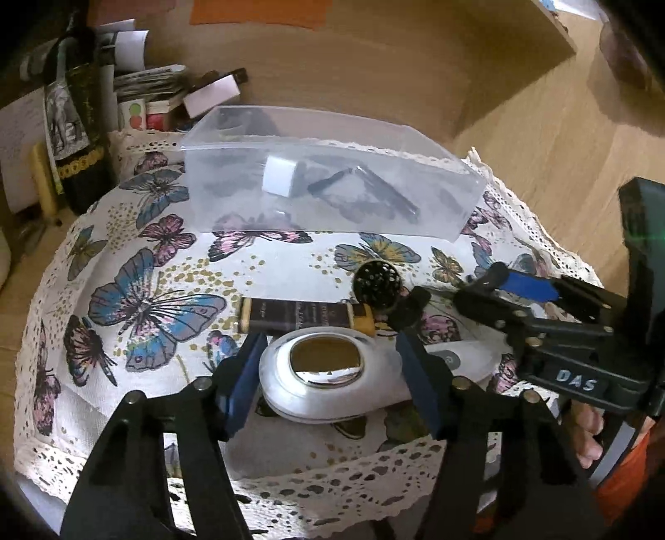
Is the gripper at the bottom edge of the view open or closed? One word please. Open
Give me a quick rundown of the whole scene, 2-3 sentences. A wooden surface is covered by a butterfly-print cloth with lace trim, with a translucent plastic container and a few small items on it. A dark bottle and some papers sit off to the left. Black gripper fingers come in from the bottom, and another black device marked DAS is on the right with a hand near it.
The white cube at <279, 179> and the spot at <376, 281>: distance in centimeters? 9.5 cm
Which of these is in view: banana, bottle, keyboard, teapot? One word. Bottle
is the white cube at <279, 179> behind the surface at <451, 466> depth-wise
Reply YES or NO. YES
